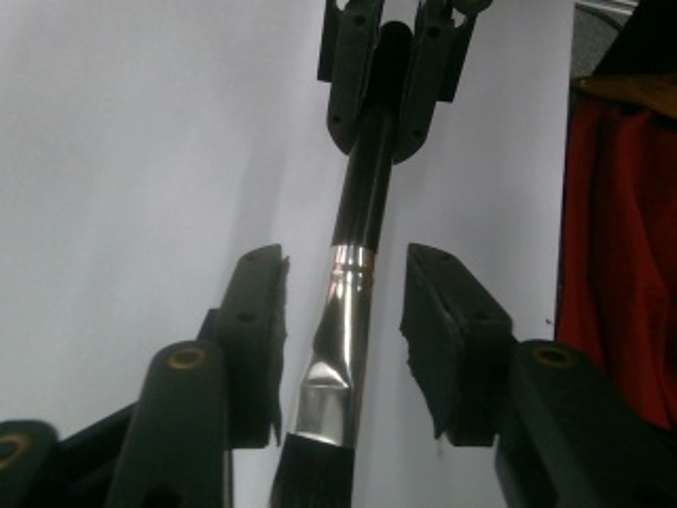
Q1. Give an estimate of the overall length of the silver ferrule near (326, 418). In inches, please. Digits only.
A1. 1.5

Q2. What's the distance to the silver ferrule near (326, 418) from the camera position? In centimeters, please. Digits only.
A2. 8.7

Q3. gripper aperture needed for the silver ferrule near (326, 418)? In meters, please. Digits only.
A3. 0.010

